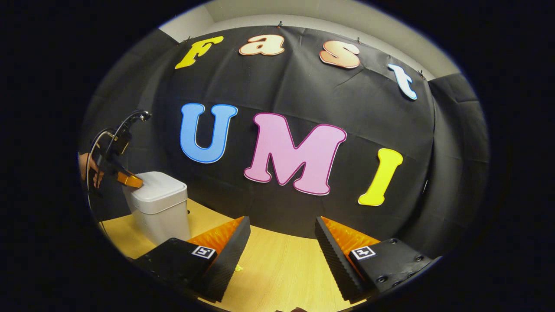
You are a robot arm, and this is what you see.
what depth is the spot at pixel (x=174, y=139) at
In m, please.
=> 0.601 m
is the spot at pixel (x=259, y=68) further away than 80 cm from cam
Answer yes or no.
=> no
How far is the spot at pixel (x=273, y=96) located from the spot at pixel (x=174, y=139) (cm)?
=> 58.9 cm
